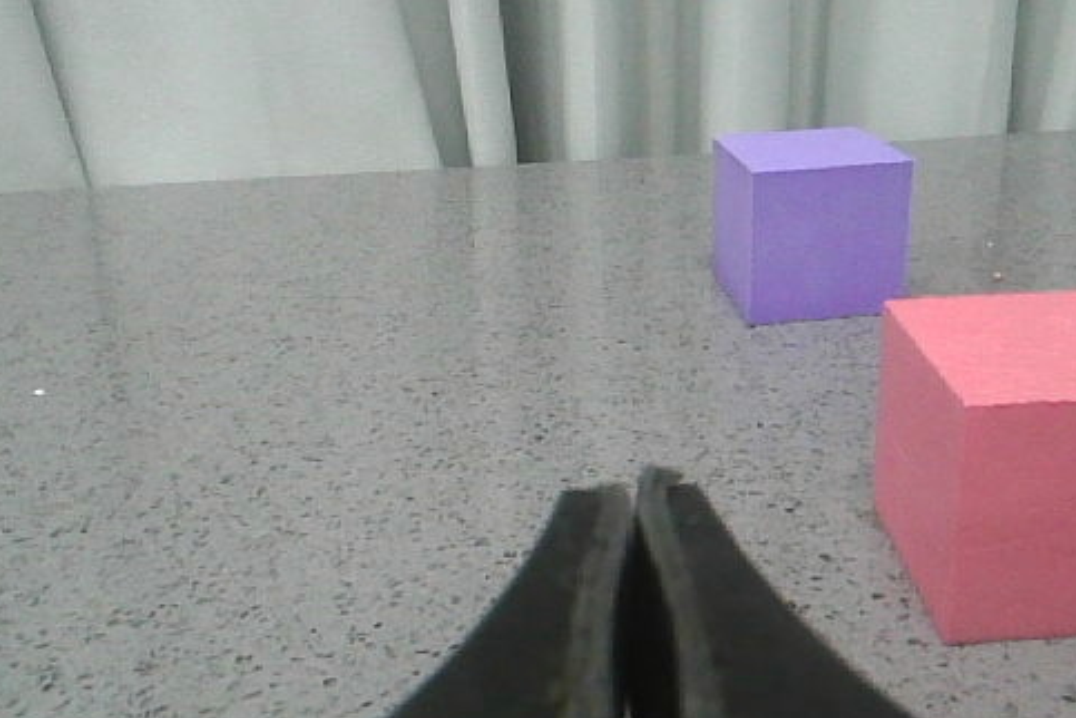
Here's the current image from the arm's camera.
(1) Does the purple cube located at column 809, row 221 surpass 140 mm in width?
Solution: no
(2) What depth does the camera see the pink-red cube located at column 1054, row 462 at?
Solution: 226 mm
